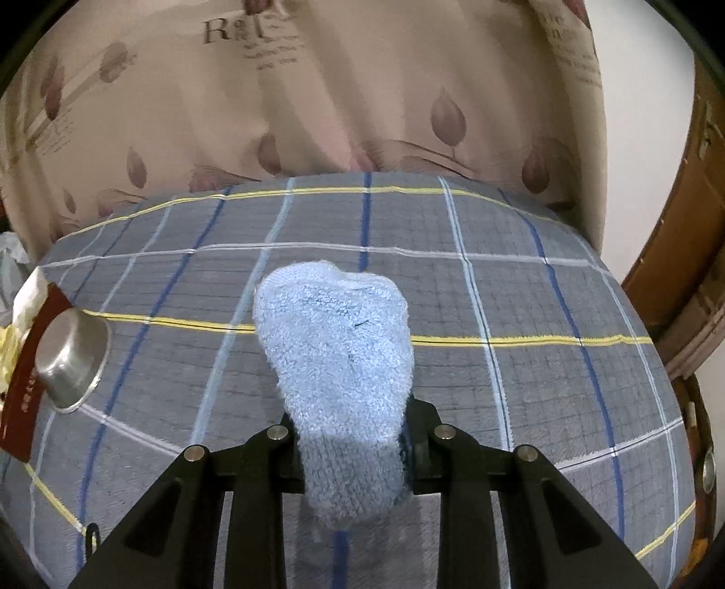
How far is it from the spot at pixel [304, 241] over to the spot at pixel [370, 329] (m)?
0.216 metres
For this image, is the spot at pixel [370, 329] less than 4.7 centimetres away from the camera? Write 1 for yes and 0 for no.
0
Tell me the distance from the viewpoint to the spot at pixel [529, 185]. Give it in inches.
14.5 inches
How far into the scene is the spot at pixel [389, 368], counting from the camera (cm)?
9.5 centimetres
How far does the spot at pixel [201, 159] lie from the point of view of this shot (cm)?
35.0 centimetres
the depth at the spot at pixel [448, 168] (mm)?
375 millimetres
